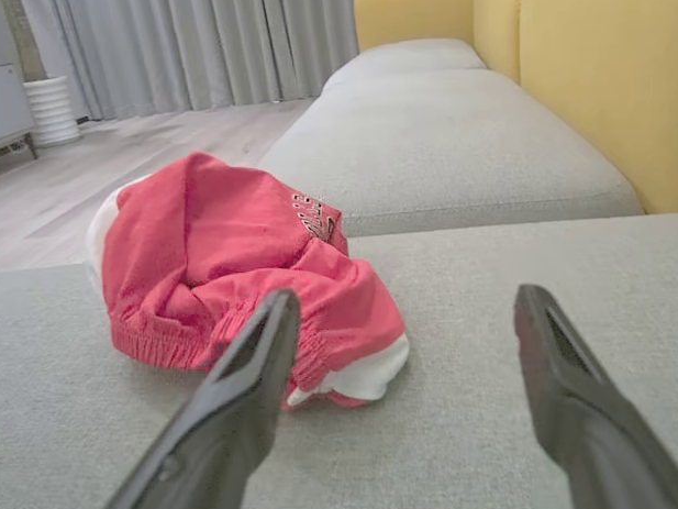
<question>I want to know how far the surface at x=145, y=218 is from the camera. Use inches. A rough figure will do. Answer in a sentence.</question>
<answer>From the viewpoint of this photo, the surface at x=145, y=218 is 13 inches away.</answer>
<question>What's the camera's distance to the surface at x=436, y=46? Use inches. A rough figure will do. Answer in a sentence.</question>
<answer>The distance from the camera to the surface at x=436, y=46 is 90 inches.</answer>
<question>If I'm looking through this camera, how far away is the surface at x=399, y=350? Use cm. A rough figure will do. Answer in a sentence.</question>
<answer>Measured from the camera, the surface at x=399, y=350 is 28 centimetres away.</answer>
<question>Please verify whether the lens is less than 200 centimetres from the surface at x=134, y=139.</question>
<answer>No.</answer>
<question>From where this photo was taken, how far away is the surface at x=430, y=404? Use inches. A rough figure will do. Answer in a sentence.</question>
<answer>The range from the camera to the surface at x=430, y=404 is 10 inches.</answer>
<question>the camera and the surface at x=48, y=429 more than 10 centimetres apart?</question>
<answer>Yes.</answer>
